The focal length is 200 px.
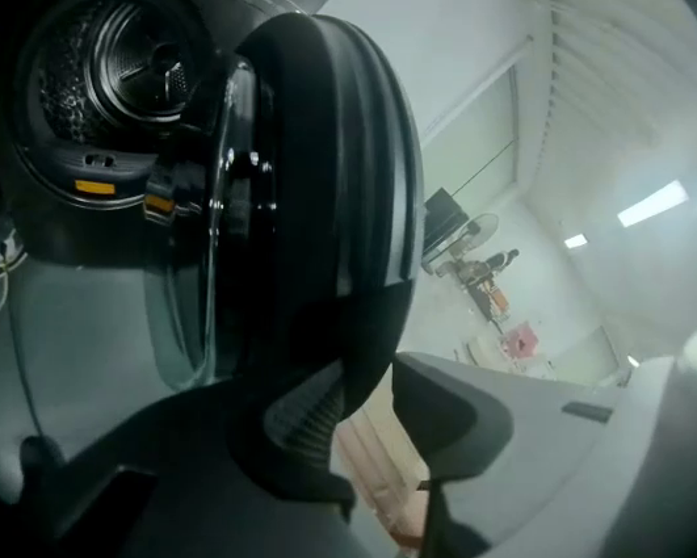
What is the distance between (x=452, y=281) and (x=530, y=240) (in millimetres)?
2579

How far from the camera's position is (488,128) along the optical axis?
5.697 feet

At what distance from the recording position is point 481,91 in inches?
40.82

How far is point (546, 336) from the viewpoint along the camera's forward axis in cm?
377.5

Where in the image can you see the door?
(331, 163)

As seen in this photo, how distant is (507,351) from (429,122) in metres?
4.87

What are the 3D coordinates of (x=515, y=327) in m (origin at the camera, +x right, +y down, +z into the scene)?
(3.958, 1.283, 3.816)

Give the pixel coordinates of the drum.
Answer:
[131, 59]

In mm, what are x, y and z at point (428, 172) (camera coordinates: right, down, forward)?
(1013, -1357, 2181)

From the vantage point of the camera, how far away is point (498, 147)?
2142 millimetres

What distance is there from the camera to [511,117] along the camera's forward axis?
162.0 cm

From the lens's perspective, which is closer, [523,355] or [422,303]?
[422,303]

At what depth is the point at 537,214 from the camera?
3.70 metres

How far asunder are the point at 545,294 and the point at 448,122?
5.25m

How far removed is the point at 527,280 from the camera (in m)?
4.04

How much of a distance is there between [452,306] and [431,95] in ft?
10.36

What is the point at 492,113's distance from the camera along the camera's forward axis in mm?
1526

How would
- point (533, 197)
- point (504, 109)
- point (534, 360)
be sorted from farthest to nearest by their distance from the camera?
1. point (534, 360)
2. point (533, 197)
3. point (504, 109)

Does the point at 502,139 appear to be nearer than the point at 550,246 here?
Yes
